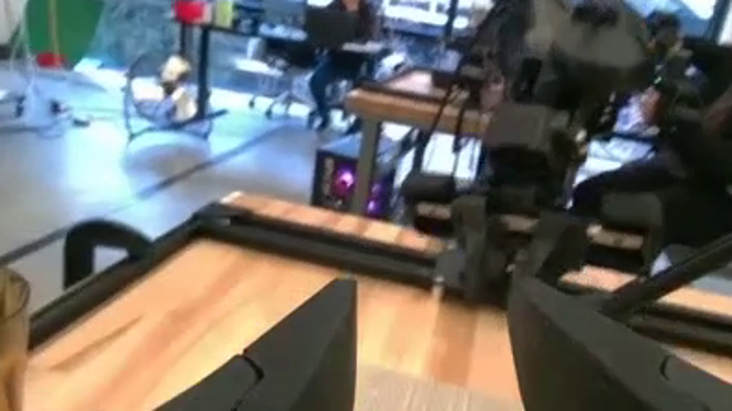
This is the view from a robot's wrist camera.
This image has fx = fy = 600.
Input: I'd like the distance from the camera to pixel (298, 66). Answer in metres. Round it. Reply in plain English.
Output: 4.5 metres.
Input: Does the table located at (138, 343) fall at a range of less than 0.2 metres from the camera?
Output: no
Input: Which is closer: pixel (30, 2), pixel (376, 142)? Reply in plain English.
Output: Pixel (376, 142), it seems.
Input: At what distance from the camera does pixel (407, 88) appear? Answer in metres. Round it. Reply in plain English.
Output: Estimated at 2.2 metres.
Input: Is pixel (34, 153) nearer than 9 metres to the camera or not?
Output: yes
Input: in the picture how much farther away pixel (43, 101) is than pixel (90, 147)
Answer in metres. Round it. Reply in plain English.
Output: Looks like 0.7 metres.
